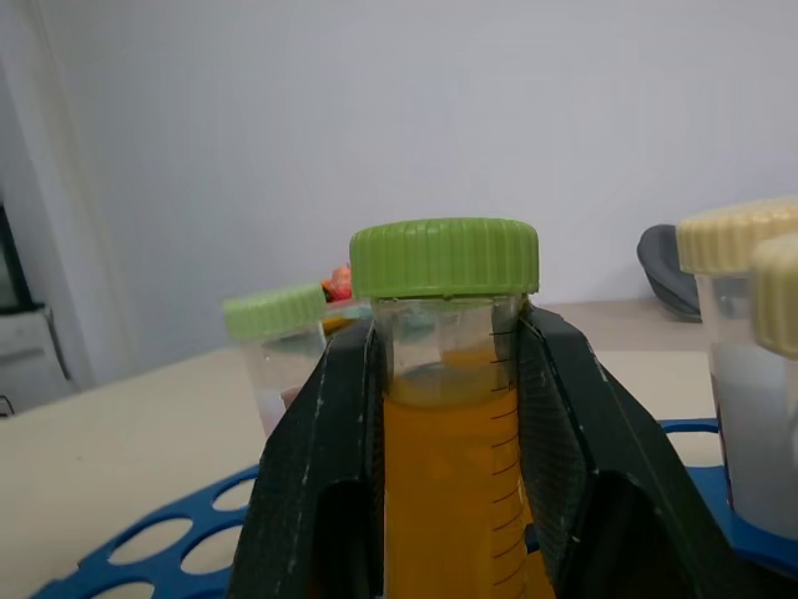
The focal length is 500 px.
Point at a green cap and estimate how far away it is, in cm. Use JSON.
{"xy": [437, 256], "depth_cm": 7.6}
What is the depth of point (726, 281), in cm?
11.7
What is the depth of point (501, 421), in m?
0.084
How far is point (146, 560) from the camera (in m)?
0.135
